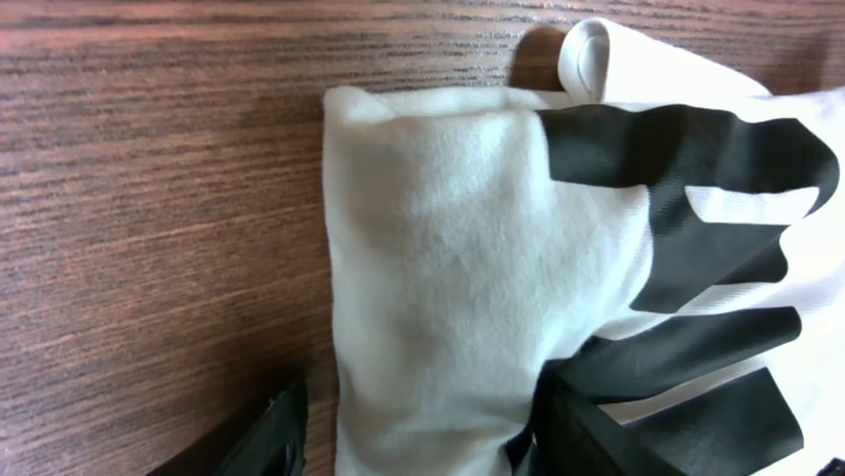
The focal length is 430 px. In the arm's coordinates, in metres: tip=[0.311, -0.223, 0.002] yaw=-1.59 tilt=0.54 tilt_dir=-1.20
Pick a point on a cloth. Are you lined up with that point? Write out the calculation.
Cloth: pixel (508, 239)
Going straight down, the gripper lands at: (419, 391)
Error right in the picture ≈ 0.008 m
Error up in the picture ≈ 0.038 m
Picture right, in the arm's axes = (cos(yaw), sin(yaw)) = (cos(-1.59), sin(-1.59)) = (-0.019, -1.000)
Picture up, in the arm's axes = (-sin(yaw), cos(yaw)) = (1.000, -0.019)
Move = error right × picture right + error up × picture up = 0.008 × (-0.019, -1.000) + 0.038 × (1.000, -0.019) = (0.038, -0.009) m
New position = tip + move = (0.311, -0.223) + (0.038, -0.009) = (0.349, -0.232) m
Distance to move = √(0.038² + (-0.009)²) = 0.039 m
Lined up (within 0.02 m)? 0.039 ≥ 0.02, so no
